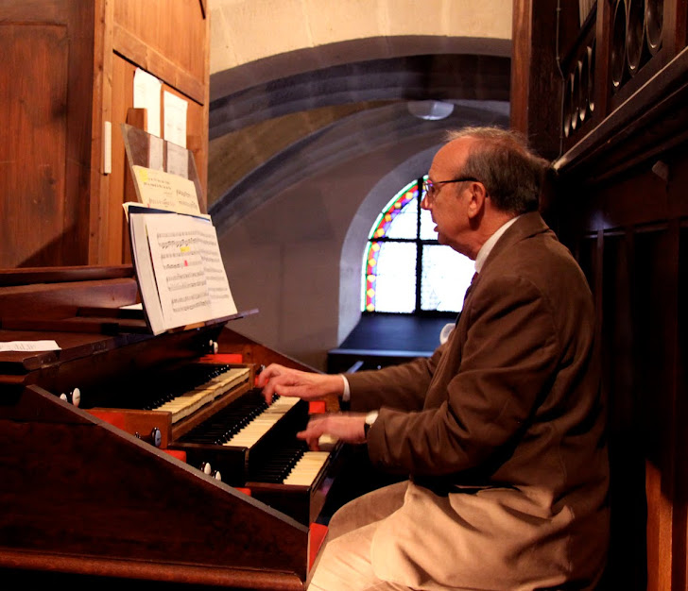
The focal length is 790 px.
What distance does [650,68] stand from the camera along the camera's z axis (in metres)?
2.11

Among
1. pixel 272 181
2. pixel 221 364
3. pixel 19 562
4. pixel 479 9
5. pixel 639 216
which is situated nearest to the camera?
pixel 19 562

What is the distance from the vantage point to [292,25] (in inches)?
201

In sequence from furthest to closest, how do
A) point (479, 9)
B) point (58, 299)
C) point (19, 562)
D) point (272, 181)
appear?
point (272, 181)
point (479, 9)
point (58, 299)
point (19, 562)

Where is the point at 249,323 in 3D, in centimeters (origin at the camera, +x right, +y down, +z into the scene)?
(-115, 34, 962)

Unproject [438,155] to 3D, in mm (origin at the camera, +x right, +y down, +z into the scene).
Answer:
(268, -400, 2240)

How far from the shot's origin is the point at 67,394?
2102 millimetres

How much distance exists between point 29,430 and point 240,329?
7.55m

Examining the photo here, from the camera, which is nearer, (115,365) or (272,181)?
(115,365)

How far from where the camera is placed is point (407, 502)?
201 cm

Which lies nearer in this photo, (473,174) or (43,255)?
(473,174)

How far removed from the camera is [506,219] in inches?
84.1

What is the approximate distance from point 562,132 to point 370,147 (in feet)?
19.0

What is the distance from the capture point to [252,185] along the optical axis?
8.59 metres

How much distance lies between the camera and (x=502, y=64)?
6.36 meters

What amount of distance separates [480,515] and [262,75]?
4232mm

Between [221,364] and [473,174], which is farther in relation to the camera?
[221,364]

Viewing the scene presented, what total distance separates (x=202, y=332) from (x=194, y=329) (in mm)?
253

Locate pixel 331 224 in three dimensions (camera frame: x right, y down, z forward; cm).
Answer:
(-15, -86, 949)

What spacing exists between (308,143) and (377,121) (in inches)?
31.8

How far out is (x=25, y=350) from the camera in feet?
5.81

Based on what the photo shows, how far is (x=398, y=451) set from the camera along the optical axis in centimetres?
190

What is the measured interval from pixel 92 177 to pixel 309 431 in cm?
160
